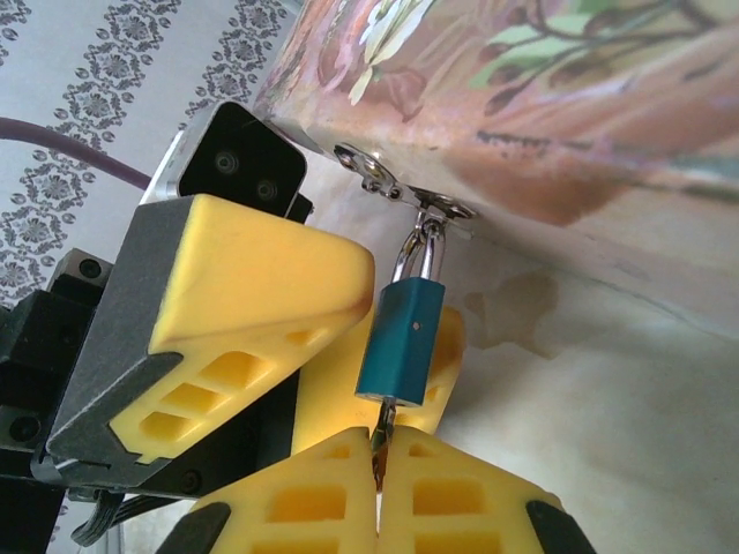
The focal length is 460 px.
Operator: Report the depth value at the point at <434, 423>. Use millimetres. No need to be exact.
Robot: 121mm.
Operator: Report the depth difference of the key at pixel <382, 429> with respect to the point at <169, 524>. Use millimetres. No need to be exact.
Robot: -257mm.
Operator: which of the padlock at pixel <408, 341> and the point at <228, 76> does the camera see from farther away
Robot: The point at <228, 76>.
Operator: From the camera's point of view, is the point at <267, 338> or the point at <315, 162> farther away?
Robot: The point at <315, 162>.
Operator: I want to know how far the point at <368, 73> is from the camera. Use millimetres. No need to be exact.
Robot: 93mm.
